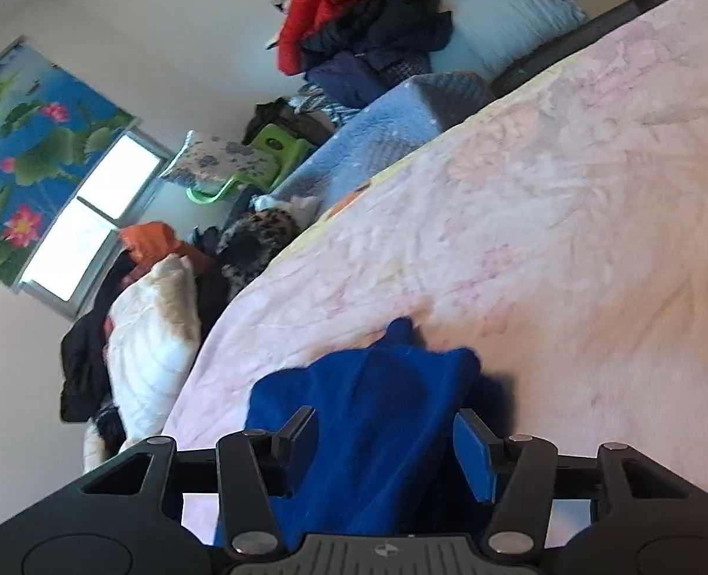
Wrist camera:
- For this image, is the spot at x=118, y=228 less than 100 cm away from the camera?
= no
- For this image, determine the depth of the light blue blanket at x=390, y=122. Report lengths in cm. Just the number.
= 64.2
- Nearer to camera: the spot at x=387, y=422, or the spot at x=227, y=238?
= spot at x=387, y=422
- Give me the depth of the pillow at x=156, y=332. Report lengths in cm. Just the number.
= 67.3
- For the log: distance between the light blue blanket at x=390, y=122 and the pillow at x=156, y=332? Report lengths in cm. Just the number.
= 50.5
- I'd like the distance from the camera to the spot at x=265, y=78. Report lengths in cm. Just the number.
= 235.5
